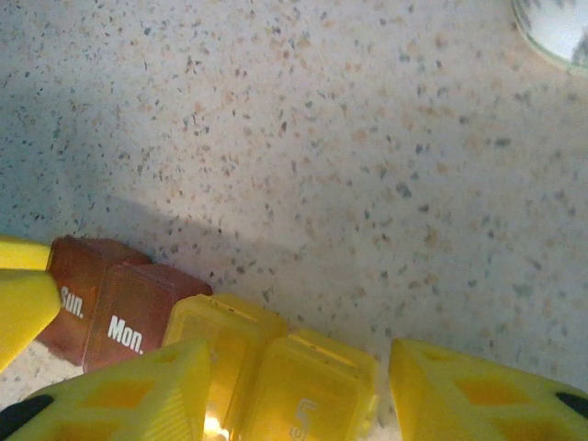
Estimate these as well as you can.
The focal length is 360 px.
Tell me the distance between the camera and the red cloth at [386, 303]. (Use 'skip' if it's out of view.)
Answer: skip
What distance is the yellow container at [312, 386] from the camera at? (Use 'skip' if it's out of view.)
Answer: 8.7 centimetres
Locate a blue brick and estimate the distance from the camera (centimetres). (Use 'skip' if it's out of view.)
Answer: skip
